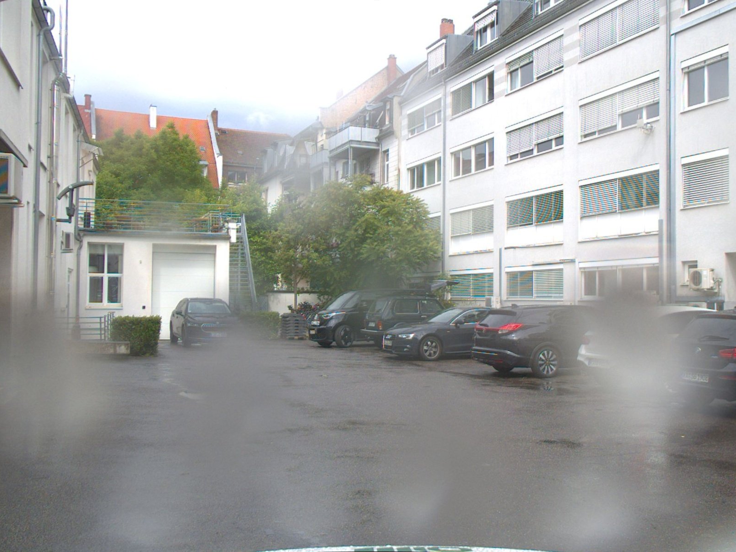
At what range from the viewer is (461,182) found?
3792cm

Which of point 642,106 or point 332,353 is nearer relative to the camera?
point 332,353

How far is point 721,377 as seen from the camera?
10010 millimetres

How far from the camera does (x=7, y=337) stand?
11975 mm

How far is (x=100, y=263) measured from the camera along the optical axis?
33.8 m

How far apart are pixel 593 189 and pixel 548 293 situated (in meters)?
4.76

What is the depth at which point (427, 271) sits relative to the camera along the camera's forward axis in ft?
135

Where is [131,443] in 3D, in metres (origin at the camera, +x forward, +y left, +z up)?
(7.74, 2.45, -1.65)

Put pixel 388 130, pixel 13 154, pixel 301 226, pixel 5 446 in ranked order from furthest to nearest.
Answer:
pixel 388 130
pixel 301 226
pixel 13 154
pixel 5 446

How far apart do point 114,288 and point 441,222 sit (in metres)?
17.9

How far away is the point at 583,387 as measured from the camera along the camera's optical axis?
1339 cm

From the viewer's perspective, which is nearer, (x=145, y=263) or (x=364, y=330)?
(x=364, y=330)

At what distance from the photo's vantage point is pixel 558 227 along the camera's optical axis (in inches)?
1214

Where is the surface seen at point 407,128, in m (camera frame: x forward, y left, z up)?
(44.06, -2.36, 8.35)

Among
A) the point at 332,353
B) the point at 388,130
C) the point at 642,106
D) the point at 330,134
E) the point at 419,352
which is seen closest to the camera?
the point at 419,352

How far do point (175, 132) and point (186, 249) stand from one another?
3478 centimetres

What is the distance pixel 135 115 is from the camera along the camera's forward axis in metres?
75.3

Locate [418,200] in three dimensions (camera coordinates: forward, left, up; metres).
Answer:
(38.14, -2.62, 3.70)

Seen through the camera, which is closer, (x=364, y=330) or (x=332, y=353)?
(x=332, y=353)

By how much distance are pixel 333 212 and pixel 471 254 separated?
7.17m

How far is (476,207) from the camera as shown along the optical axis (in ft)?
120

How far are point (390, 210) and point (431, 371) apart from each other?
73.1 ft

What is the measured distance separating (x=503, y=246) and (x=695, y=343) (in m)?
24.0
